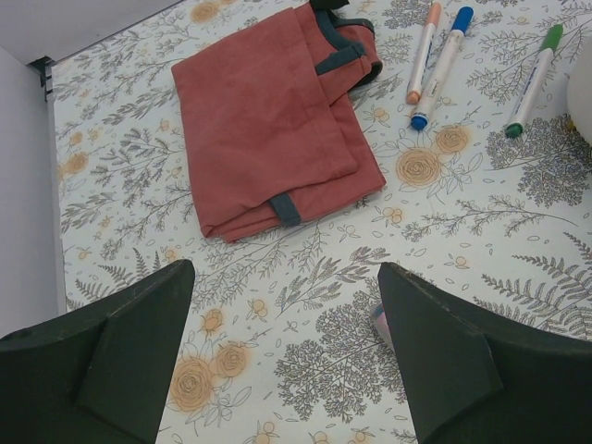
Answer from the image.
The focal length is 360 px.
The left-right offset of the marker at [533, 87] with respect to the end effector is 21.7 centimeters right.
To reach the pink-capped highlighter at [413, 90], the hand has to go right.
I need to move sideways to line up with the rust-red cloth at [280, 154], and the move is 0.7 centimeters left.
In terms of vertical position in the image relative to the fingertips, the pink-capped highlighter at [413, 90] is further up.
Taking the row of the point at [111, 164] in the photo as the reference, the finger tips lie below it.
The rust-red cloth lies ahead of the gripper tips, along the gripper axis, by 18.7 centimeters.
